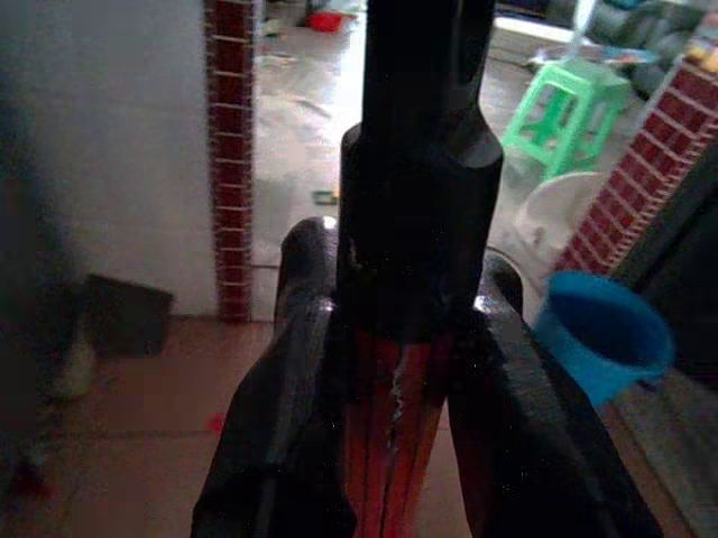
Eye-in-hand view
Q1. Which lies at the greater depth: point (255, 308) or point (186, 150)?
(1) point (255, 308)
(2) point (186, 150)
A1. (1) point (255, 308)

Q2. How far away does point (589, 303) sit from the point where this was shot?
(1) 103.3 centimeters
(2) 37.6 centimeters
(3) 171.2 centimeters
(4) 62.4 centimeters
A2. (1) 103.3 centimeters

Q3. Depth estimate for point (625, 415), please.
(1) 49.7 centimeters
(2) 451.8 centimeters
(3) 216.5 centimeters
(4) 103.7 centimeters
A3. (4) 103.7 centimeters

